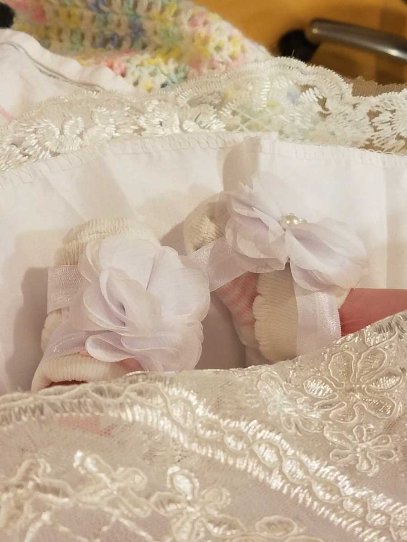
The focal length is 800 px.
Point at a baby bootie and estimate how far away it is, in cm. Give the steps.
Location: (271, 247)
Edges: (214, 197), (339, 335)
Apparent span = √((339 - 214)² + (335 - 197)²) = 186 px
Real span ≈ 6.1 cm
Distance from the camera = focal length · real span / apparent span = 800 · 6.1 / 186 = 26.2 cm
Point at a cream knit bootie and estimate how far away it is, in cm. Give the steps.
Location: (56, 317)
Edges: (64, 381), (106, 220)
Apparent span = √((106 - 64)² + (381 - 220)²) = 166 px
Real span ≈ 5.2 cm
Distance from the camera = focal length · real span / apparent span = 800 · 5.2 / 166 = 25.1 cm
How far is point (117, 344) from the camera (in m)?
0.233
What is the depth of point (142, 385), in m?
0.206
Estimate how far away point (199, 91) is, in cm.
29.7
